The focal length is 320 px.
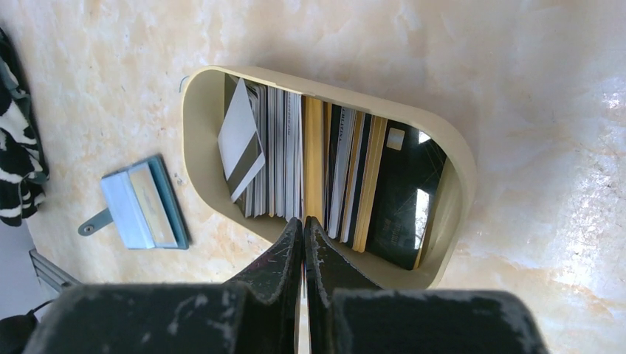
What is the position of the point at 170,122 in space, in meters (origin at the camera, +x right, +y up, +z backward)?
(-0.138, 0.055, -0.306)

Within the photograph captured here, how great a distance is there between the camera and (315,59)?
20.0 centimetres

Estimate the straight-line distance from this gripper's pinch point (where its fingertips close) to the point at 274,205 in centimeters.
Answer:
6.2

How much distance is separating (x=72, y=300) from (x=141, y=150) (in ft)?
1.181

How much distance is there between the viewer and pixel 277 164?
0.635ft

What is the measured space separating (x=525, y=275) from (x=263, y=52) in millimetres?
209

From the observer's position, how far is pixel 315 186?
190mm

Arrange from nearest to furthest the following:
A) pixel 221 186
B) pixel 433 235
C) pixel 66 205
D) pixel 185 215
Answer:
pixel 433 235 < pixel 221 186 < pixel 185 215 < pixel 66 205

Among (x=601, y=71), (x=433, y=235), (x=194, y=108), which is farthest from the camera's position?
(x=194, y=108)

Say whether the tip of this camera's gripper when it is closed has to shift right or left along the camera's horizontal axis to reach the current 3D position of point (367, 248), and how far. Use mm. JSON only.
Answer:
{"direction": "right", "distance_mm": 38}

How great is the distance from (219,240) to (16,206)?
0.466 metres

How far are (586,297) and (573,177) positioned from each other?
0.061 meters

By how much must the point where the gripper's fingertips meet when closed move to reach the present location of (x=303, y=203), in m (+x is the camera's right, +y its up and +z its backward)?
(-0.002, 0.006, -0.043)

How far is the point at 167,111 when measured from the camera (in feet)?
0.993

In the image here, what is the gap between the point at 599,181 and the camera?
0.139 m

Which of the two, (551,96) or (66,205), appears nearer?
(551,96)

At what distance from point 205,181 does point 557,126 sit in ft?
0.712

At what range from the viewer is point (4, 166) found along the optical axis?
50.4 centimetres

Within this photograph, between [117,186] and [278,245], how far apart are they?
1.182 feet

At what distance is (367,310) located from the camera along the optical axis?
0.106ft

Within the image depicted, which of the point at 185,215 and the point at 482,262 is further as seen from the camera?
the point at 185,215

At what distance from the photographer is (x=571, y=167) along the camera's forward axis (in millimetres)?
143

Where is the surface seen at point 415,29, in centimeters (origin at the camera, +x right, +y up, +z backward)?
(5.3, 7.8, -16.4)

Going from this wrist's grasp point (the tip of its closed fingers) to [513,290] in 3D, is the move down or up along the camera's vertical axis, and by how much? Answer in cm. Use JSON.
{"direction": "down", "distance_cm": 4.1}

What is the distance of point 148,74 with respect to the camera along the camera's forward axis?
30.4cm

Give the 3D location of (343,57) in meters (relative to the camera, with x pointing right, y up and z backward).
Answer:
(0.018, 0.073, -0.190)

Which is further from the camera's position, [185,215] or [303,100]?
[185,215]
